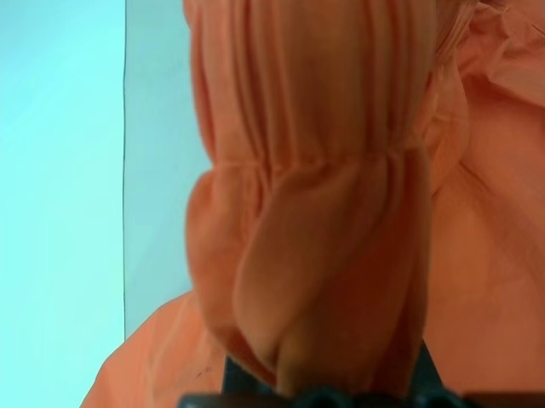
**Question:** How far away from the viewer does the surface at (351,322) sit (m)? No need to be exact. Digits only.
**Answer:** 0.07

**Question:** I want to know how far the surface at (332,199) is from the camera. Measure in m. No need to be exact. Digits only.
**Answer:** 0.07

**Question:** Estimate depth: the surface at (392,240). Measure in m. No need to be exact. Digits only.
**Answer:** 0.07

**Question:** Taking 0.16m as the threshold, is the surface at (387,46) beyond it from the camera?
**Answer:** No

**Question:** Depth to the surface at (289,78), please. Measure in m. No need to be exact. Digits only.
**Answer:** 0.07

